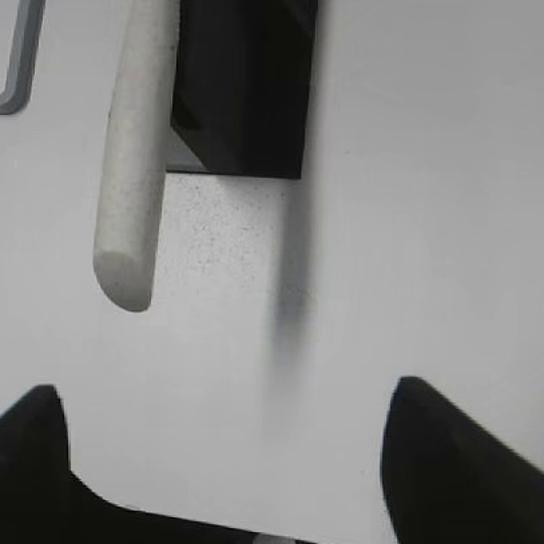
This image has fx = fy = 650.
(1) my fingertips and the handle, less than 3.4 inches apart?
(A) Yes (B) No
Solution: (B)
